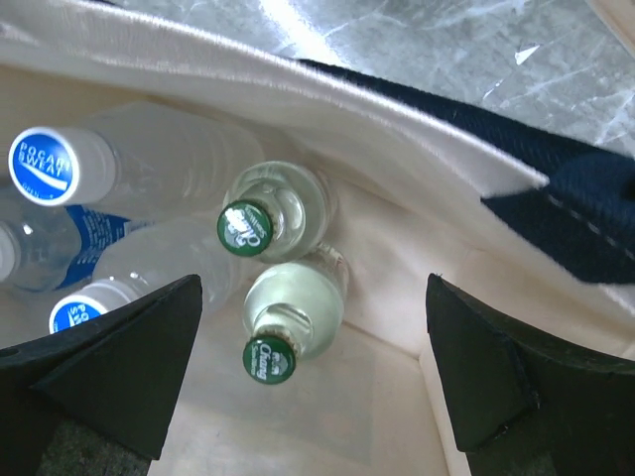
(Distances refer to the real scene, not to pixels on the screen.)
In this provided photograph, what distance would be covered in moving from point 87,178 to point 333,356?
225 millimetres

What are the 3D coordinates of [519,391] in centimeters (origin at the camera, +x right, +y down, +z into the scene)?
(3.8, 3.0, 7.5)

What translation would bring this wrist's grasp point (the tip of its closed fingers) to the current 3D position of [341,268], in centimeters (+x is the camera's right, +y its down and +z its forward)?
(1.9, 0.7, 16.0)

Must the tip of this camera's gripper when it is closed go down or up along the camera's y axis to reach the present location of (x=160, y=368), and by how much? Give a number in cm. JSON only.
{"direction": "down", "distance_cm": 2.0}

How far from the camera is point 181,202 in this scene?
0.710 feet

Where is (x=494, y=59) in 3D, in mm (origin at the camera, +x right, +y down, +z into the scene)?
(135, -141, 309)

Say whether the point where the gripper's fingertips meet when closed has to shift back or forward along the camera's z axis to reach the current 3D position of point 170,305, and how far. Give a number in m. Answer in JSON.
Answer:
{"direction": "back", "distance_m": 0.029}

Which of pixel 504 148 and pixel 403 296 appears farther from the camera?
pixel 403 296

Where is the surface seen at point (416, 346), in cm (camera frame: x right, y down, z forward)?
(8.3, 10.1, 35.4)

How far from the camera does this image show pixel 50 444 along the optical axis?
0.07 meters

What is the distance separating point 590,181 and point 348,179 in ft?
0.84

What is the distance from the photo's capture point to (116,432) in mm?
91

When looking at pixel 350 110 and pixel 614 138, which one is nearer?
pixel 350 110

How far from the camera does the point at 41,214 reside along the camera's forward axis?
19.0 cm

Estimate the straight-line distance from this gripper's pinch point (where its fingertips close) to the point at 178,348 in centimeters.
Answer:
5.2

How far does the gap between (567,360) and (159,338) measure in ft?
0.33

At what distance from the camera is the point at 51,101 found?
19.0cm

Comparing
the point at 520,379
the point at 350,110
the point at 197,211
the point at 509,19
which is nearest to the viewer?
the point at 520,379

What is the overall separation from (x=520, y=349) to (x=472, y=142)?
4.6cm

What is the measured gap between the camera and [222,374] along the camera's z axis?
0.25m

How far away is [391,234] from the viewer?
13.49 inches

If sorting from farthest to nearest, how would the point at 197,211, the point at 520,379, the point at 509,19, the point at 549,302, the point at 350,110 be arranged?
1. the point at 509,19
2. the point at 197,211
3. the point at 549,302
4. the point at 350,110
5. the point at 520,379

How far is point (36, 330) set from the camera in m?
0.21

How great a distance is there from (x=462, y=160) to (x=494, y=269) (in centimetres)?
20.3

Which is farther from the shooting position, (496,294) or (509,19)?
(509,19)

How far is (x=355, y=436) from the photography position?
0.23 m
